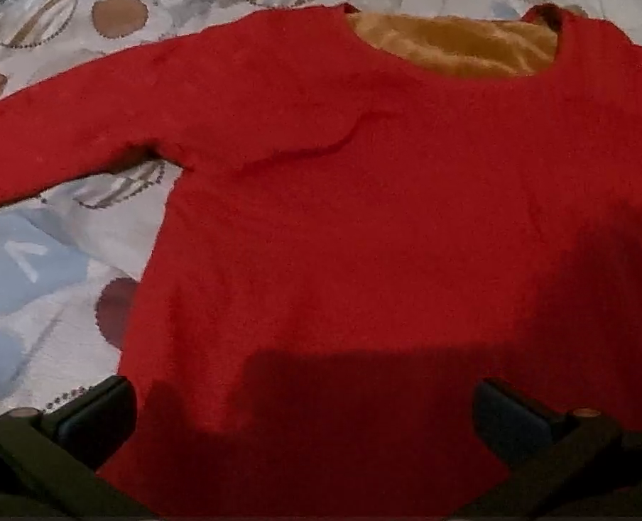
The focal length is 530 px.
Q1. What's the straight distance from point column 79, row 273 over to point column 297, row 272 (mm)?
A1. 100 millimetres

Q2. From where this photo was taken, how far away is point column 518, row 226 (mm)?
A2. 230 millimetres

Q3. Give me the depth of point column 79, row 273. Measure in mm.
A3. 223 millimetres

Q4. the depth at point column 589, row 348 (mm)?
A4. 190 millimetres

